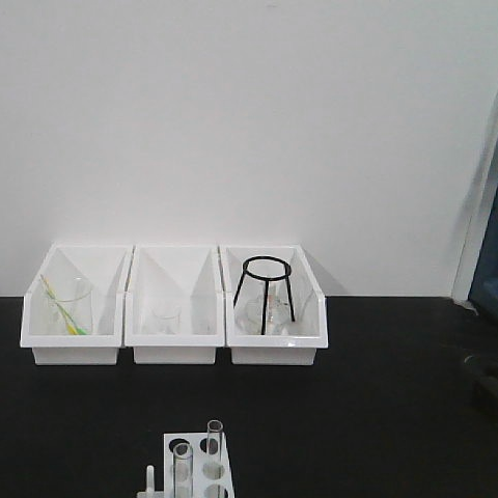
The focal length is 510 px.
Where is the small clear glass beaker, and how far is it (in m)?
(167, 314), 0.932 m
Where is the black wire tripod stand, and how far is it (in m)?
(283, 277), 0.972 m
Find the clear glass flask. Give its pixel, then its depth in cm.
(277, 303), 87.7 cm
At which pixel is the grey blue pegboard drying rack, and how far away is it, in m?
(493, 291), 0.941 m
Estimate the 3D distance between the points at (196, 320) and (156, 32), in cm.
49.4
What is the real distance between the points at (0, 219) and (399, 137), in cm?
73.3
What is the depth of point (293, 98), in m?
0.858
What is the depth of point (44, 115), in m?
0.870
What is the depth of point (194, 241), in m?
0.966
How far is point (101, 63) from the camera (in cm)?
83.5
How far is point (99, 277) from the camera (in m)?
0.980
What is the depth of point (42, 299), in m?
0.833
